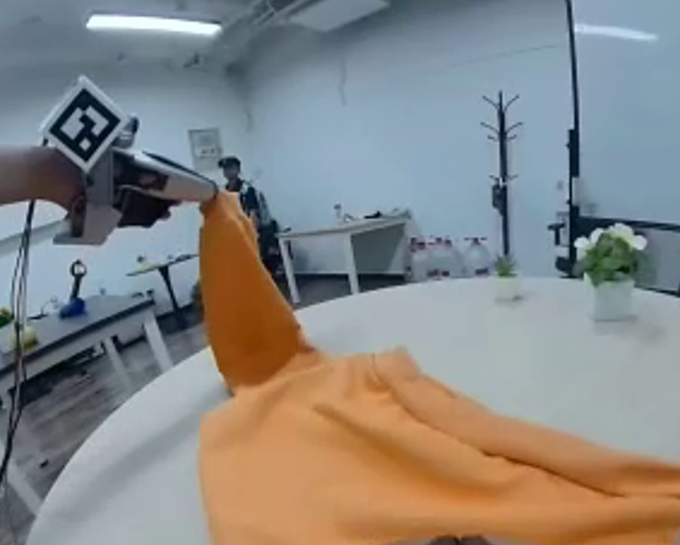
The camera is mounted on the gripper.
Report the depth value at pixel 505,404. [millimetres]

309 mm.

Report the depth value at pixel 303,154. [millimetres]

4777 mm.

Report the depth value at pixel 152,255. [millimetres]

4375 mm.

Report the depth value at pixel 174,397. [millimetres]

508 mm.

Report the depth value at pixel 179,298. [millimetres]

4621 mm.

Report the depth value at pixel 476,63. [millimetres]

3002 mm.

